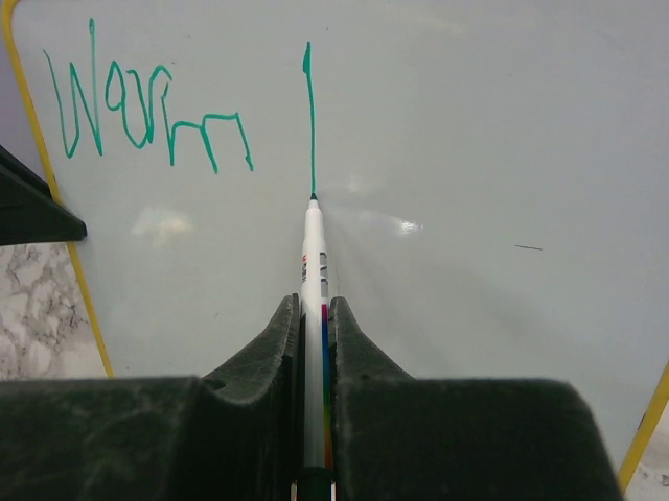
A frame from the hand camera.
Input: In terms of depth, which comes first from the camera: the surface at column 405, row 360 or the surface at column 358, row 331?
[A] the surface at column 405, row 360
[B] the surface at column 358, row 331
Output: B
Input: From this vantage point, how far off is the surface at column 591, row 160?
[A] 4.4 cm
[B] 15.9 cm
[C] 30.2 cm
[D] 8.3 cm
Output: B
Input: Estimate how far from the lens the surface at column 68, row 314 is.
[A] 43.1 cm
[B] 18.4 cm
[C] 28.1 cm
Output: A
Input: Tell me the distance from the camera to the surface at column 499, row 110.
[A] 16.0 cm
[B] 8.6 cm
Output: A
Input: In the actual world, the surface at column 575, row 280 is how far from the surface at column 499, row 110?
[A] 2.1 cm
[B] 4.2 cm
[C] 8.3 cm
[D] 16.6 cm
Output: C
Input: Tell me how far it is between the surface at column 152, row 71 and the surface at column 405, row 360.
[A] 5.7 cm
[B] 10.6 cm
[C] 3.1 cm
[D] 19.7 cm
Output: D
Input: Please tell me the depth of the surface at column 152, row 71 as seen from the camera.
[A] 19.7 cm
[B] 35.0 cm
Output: A
